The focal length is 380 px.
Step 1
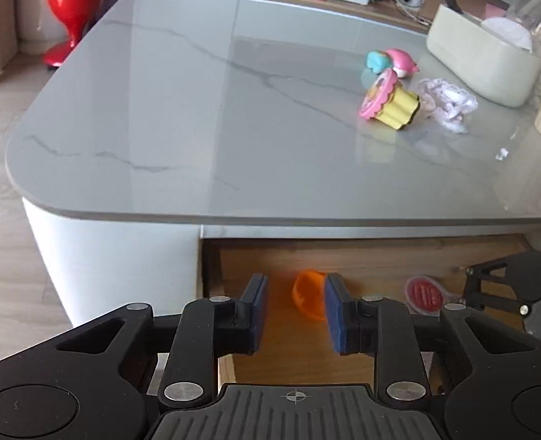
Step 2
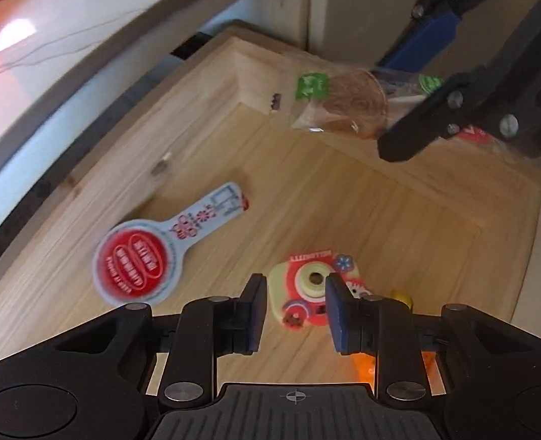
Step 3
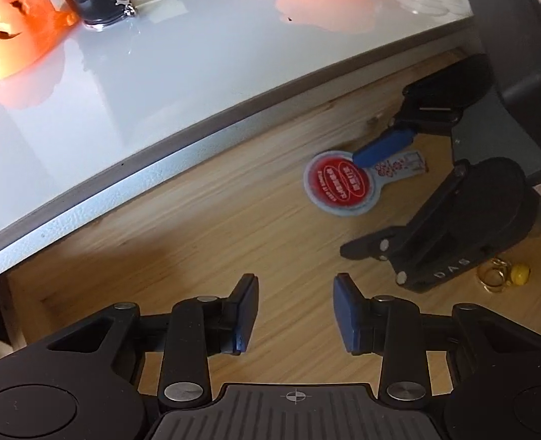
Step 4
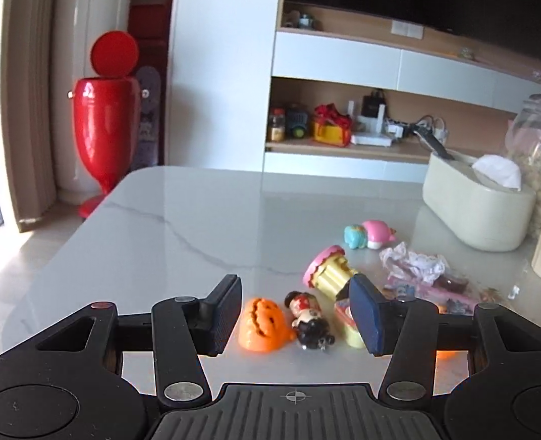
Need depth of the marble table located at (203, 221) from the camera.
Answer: About 21.3 inches.
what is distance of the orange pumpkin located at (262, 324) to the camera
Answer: About 12.3 inches.
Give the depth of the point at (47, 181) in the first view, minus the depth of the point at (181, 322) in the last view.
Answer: 4.8 inches.
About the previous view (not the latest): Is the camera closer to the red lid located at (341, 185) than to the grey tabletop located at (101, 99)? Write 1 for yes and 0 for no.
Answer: 0
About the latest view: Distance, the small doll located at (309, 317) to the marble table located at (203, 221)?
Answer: About 10.7 inches.
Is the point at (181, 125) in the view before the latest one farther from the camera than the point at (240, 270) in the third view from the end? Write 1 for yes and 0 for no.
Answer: 0
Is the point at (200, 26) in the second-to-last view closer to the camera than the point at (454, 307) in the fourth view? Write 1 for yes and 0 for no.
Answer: 1
